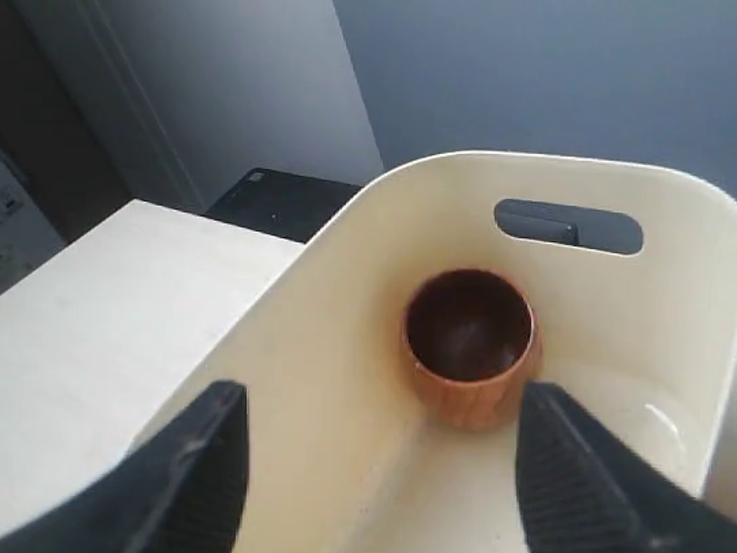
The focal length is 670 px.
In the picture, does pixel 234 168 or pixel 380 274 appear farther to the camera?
pixel 234 168

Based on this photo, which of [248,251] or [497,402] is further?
[248,251]

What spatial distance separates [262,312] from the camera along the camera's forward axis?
0.289 metres

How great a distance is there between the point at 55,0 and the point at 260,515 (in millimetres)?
1212

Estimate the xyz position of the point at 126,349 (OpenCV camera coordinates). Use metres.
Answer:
(-0.182, 0.054, 0.516)

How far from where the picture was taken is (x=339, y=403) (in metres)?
0.336

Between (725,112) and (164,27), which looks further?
(164,27)

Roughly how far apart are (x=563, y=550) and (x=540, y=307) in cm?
27.7

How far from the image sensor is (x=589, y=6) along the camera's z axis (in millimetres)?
589

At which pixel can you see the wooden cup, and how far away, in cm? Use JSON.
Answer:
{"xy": [472, 346], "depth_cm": 38.5}

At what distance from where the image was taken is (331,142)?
1.058 m

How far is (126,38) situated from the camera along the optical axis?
48.41 inches

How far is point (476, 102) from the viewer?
749 mm

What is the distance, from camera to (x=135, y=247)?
62.5 cm

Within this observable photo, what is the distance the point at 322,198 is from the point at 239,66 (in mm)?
248

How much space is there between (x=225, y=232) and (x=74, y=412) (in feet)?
0.656

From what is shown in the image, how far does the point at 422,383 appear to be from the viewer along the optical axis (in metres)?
0.362

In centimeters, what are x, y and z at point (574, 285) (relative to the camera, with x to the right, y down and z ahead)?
(10.6, 0.5, 34.5)
